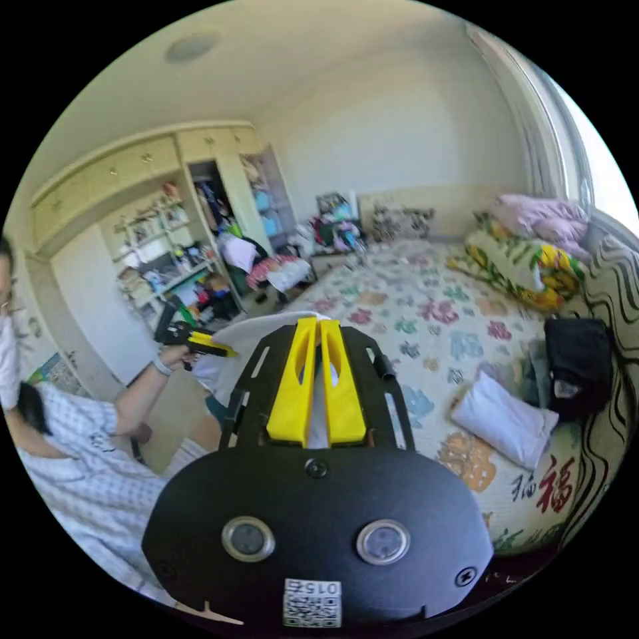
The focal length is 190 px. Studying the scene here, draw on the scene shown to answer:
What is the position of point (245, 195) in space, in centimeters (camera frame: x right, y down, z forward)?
(-113.3, -192.9, 227.3)

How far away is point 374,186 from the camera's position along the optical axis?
1882 mm

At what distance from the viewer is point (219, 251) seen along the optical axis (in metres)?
2.203

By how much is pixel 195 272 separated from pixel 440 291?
2719 mm

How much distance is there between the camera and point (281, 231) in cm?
296.8

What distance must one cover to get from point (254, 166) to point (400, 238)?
2.570 m

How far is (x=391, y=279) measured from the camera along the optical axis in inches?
50.79

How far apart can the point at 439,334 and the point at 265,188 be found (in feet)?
10.690

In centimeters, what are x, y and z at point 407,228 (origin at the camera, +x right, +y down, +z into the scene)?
(87.3, -99.9, 167.6)

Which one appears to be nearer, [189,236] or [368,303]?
[368,303]

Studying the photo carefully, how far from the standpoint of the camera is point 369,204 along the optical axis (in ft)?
6.528

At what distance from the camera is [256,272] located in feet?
6.006

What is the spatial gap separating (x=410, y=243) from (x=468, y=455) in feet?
5.827

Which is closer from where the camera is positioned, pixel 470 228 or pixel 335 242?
pixel 470 228

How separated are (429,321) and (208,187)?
301.1 centimetres

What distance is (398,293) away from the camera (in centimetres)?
111.9

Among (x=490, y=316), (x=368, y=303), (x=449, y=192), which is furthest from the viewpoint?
(x=449, y=192)

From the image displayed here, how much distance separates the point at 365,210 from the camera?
204.2 cm

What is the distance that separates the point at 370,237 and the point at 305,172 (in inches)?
56.22

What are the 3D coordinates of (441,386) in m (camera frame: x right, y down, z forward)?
(0.410, 0.207, 0.556)

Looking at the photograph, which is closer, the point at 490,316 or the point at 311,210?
the point at 490,316

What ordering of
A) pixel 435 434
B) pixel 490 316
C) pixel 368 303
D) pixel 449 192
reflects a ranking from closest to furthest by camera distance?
pixel 435 434
pixel 490 316
pixel 368 303
pixel 449 192

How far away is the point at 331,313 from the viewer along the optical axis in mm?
1125
